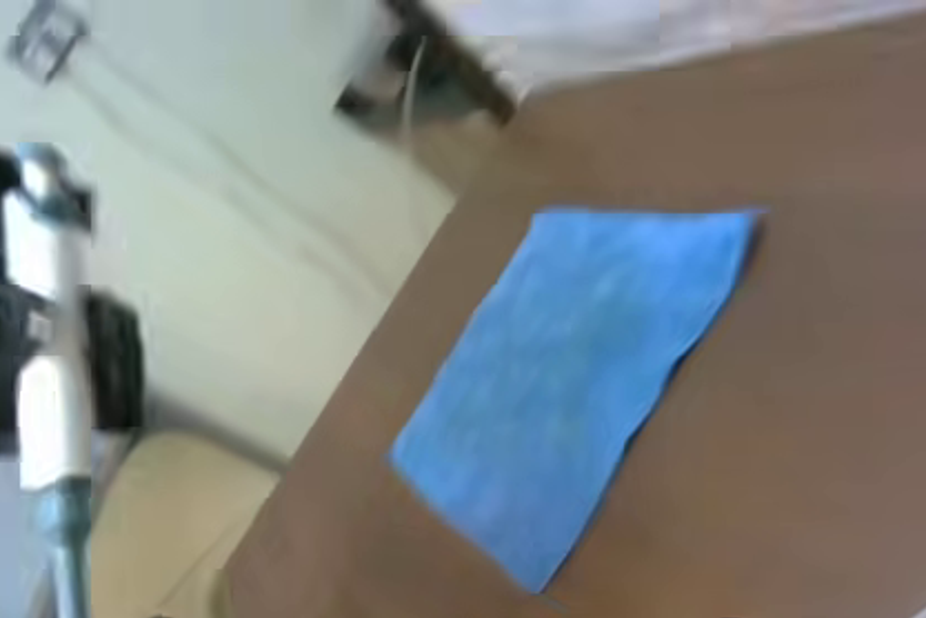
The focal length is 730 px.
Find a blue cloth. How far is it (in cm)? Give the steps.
Position in the image: (602, 303)
Opposite edges: (461, 531), (657, 214)
Span in pixels = √((657 - 461)² + (531 - 214)²) = 373 px
Physical span ≈ 30.9 cm
Distance = focal length × physical span / span in pixels = 730 × 30.9 / 373 = 60.5 cm
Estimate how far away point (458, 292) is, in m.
0.824
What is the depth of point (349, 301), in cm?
172.8
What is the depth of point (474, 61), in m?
0.970
